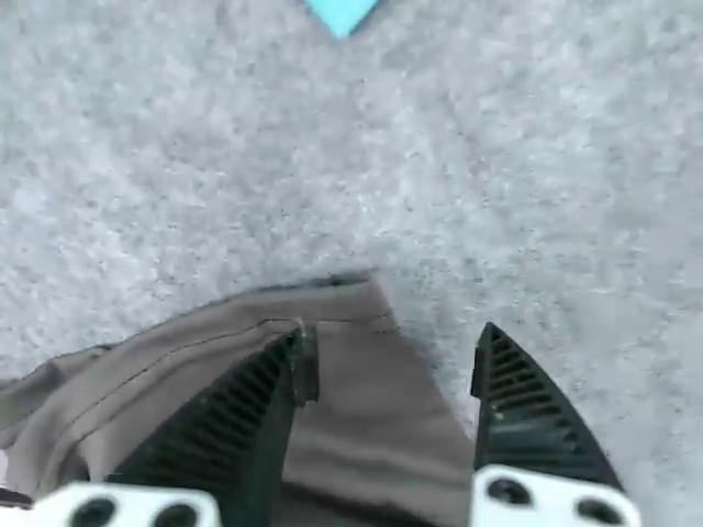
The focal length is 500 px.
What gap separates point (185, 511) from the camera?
0.071m

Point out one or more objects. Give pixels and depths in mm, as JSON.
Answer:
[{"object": "brown-grey shirt", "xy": [363, 429], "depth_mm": 179}]

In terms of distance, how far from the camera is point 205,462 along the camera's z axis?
0.085m

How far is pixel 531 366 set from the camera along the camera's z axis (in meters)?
0.105

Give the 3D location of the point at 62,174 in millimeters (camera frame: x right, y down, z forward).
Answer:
(-76, -23, 137)

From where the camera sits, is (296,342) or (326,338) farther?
(326,338)

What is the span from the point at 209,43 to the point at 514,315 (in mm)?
110

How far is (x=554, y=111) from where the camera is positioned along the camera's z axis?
11.6 cm

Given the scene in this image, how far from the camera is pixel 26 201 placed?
0.143 metres

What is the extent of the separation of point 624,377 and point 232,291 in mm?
124

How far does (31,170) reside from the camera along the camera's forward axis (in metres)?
0.137

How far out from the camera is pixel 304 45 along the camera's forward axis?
4.48 inches

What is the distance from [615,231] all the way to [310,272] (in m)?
0.082

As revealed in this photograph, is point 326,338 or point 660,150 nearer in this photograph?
point 660,150

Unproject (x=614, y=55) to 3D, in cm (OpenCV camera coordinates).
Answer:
(5.9, -4.4, 10.8)

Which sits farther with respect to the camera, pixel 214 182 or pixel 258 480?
pixel 214 182

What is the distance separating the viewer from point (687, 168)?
0.119m

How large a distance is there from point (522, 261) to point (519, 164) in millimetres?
29
